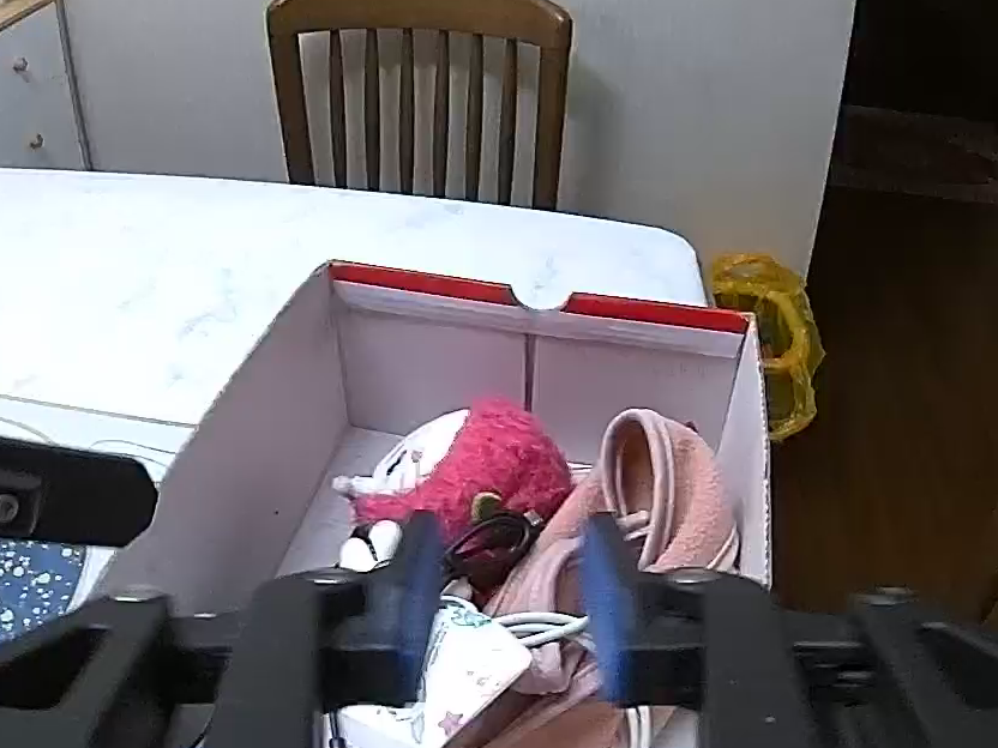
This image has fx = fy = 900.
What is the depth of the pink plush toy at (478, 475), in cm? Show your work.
True size ≈ 7.7 cm
Endpoints: (383, 521), (552, 441)
Apparent size = sqrt((552 - 383)^2 + (521 - 441)^2) = 187 px
Depth = focal length * true size / apparent size = 900 * 7.7 / 187 = 37.1 cm
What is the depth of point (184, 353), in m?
0.551
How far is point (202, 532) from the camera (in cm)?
32.9
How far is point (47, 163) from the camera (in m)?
1.368
